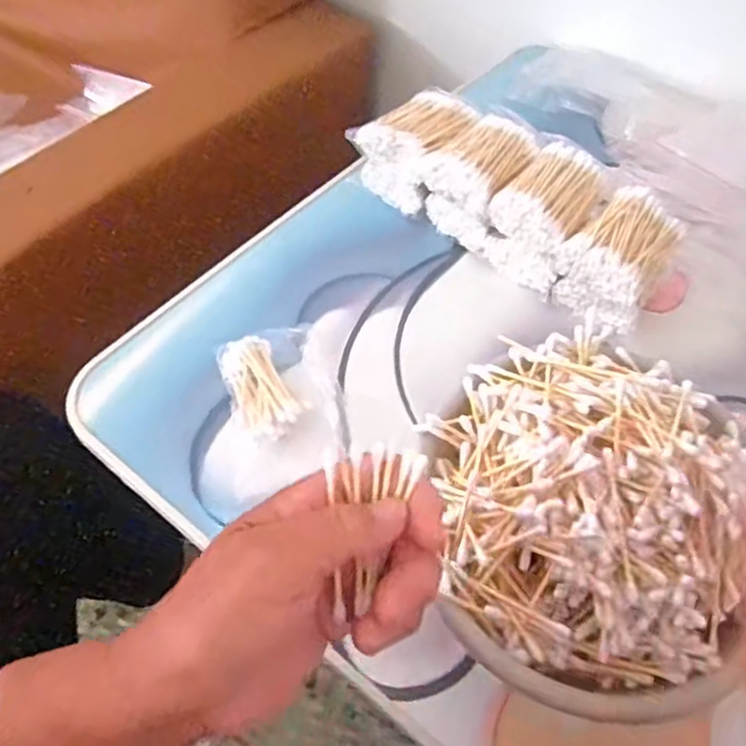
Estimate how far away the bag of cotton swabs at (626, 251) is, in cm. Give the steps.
Edges: (653, 194), (577, 315)
Actual size: about 9.8 cm
Size in pixels = sqrt((653 - 577)^2 + (315 - 194)^2) = 143 px
Focal length: about 700 px
Distance from the camera = focal length * actual size / size in pixels = 700 * 9.8 / 143 = 48.0 cm
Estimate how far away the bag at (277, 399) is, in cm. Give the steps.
Edges: (227, 389), (340, 389)
Actual size: about 7.3 cm
Size in pixels = 340 - 227 = 113 px
Distance from the camera = focal length * actual size / size in pixels = 700 * 7.3 / 113 = 45.2 cm
